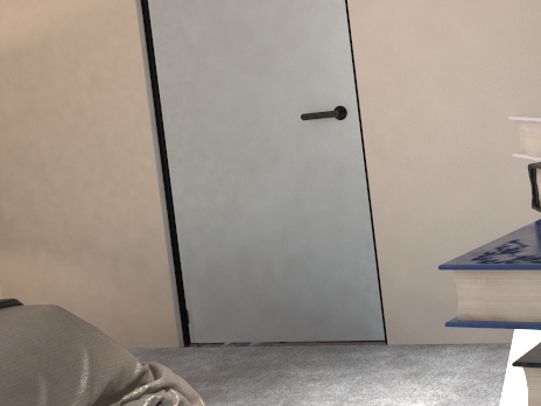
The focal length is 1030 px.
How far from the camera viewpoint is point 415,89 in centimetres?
402

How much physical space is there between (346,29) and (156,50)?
3.01 ft

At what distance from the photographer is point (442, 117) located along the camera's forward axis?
13.1 ft

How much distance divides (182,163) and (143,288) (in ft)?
1.96

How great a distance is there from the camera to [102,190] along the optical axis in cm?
476

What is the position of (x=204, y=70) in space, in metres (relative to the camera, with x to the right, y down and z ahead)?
(-0.29, -0.58, 4.49)

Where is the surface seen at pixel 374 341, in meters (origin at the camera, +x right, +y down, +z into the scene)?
(0.44, 0.58, 4.32)

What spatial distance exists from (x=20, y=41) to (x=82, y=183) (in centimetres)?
72

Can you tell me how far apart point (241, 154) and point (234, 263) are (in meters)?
0.48

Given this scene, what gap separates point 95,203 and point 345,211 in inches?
47.9

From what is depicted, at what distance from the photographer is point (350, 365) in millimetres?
4010

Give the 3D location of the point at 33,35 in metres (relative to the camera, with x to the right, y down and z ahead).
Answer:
(-1.09, -0.77, 4.80)

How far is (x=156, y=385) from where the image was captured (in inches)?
116

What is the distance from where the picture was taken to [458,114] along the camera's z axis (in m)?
3.95

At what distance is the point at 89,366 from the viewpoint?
9.20 feet

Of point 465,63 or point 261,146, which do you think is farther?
point 261,146

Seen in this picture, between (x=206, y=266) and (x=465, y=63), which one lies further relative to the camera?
(x=206, y=266)

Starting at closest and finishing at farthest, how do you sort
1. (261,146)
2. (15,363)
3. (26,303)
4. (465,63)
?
(15,363), (465,63), (261,146), (26,303)

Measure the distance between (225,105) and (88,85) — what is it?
682mm

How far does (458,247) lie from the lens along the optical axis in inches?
159

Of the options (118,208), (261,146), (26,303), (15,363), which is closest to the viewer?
(15,363)

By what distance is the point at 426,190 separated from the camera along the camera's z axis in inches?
160
